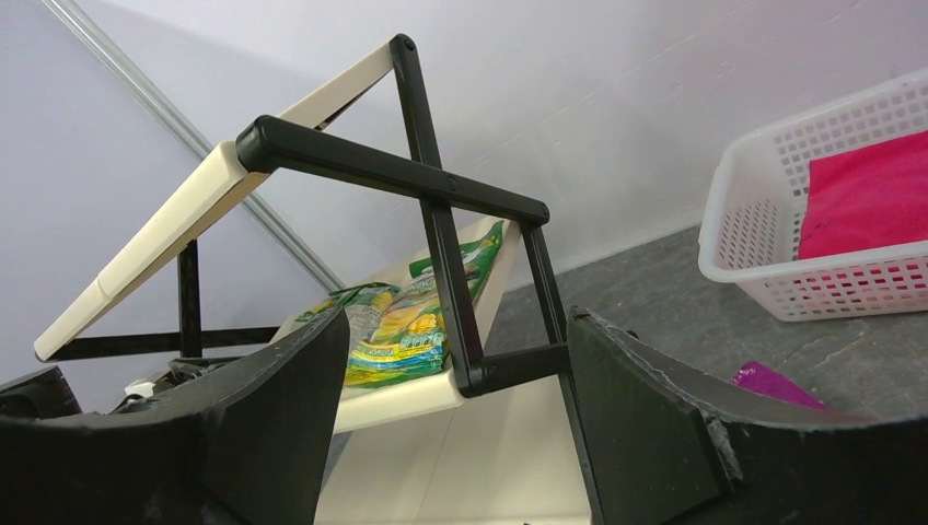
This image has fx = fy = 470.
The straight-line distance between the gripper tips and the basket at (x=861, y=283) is 39.8 centimeters.
